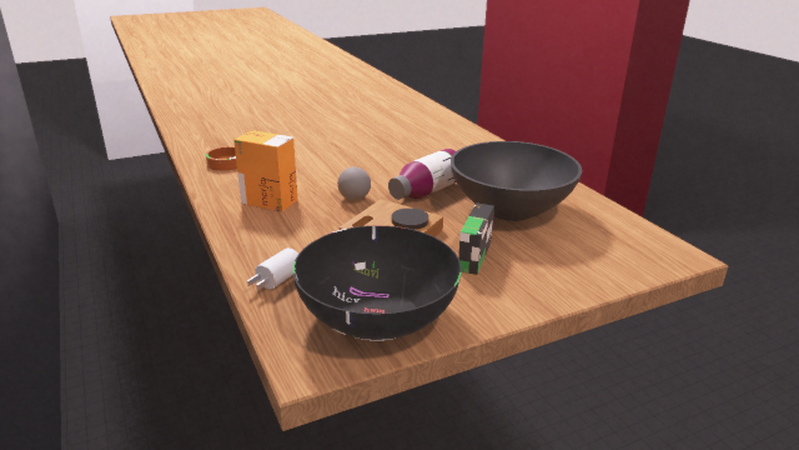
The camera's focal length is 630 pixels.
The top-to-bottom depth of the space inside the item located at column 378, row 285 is 5.7 cm.
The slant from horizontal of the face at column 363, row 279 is 40 degrees.
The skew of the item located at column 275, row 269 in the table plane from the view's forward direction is 32 degrees.
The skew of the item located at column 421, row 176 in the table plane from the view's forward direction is 43 degrees.
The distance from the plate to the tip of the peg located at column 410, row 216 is 0.6 cm.
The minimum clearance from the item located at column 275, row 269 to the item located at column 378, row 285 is 4.1 cm.
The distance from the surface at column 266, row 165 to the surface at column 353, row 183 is 11.4 cm.
